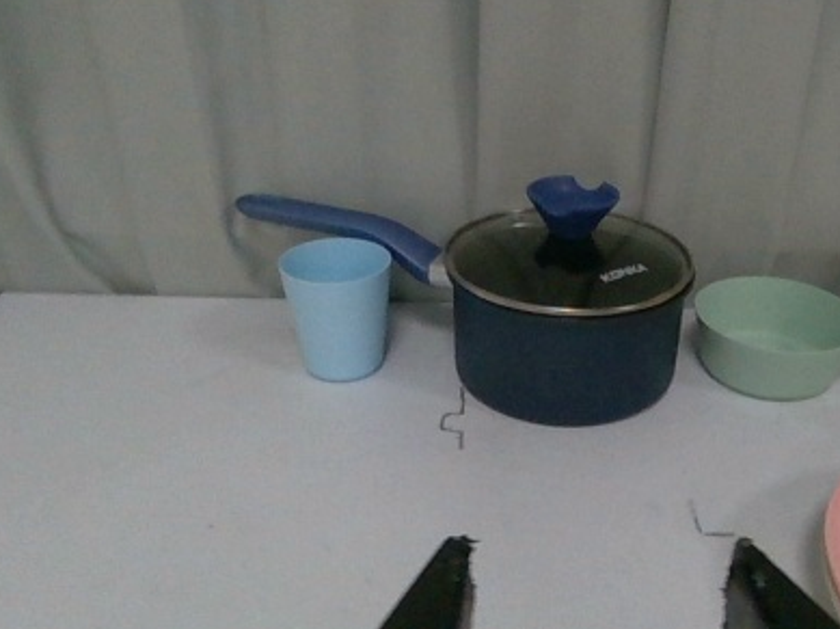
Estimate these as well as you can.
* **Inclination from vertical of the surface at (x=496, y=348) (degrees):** 6
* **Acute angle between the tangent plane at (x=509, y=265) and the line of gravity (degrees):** 85
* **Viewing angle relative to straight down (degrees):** 63
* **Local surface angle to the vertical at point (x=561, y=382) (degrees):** 6
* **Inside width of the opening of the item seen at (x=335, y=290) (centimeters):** 6.8
